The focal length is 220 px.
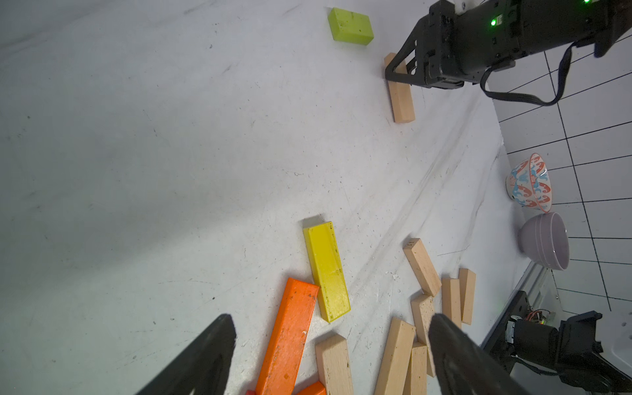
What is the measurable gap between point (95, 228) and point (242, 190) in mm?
98

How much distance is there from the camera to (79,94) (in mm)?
152

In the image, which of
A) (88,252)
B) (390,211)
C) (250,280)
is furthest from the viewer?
(390,211)

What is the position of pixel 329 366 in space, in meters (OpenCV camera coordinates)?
(0.003, 0.148, 0.209)

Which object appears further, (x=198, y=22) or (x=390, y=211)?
(x=390, y=211)

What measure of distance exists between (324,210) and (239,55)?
0.547 feet

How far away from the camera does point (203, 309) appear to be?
174 mm

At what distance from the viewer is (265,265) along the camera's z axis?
0.204m

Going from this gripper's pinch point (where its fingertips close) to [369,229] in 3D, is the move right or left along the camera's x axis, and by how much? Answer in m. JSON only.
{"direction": "right", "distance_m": 0.053}

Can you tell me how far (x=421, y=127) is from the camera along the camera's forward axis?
1.171 ft

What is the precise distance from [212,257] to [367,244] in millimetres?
168

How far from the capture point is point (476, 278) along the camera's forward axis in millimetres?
392

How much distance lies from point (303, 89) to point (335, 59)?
0.221 ft

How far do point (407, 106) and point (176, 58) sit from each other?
0.277 m

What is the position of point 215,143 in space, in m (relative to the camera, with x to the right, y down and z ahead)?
(-0.097, -0.045, 0.194)

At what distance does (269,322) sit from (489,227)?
44.5 cm

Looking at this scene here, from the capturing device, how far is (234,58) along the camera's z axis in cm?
21.2

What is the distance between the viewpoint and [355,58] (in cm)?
29.7

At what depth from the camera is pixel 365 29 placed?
0.963 ft

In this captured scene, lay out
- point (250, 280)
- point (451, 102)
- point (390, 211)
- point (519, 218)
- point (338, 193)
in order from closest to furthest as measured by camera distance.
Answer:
1. point (250, 280)
2. point (338, 193)
3. point (390, 211)
4. point (451, 102)
5. point (519, 218)

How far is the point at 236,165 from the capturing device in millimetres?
201

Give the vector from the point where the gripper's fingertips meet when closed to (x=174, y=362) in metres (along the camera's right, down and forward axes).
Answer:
(-0.047, -0.004, -0.028)

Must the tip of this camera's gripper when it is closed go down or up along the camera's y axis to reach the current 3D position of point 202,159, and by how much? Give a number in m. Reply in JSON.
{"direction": "up", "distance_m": 0.082}

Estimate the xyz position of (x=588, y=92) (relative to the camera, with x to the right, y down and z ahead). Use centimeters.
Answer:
(54.1, -20.7, 45.8)

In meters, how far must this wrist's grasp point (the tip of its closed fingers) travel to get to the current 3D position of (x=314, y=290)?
0.121

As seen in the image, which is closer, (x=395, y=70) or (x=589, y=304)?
(x=395, y=70)

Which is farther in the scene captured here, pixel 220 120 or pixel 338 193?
pixel 338 193
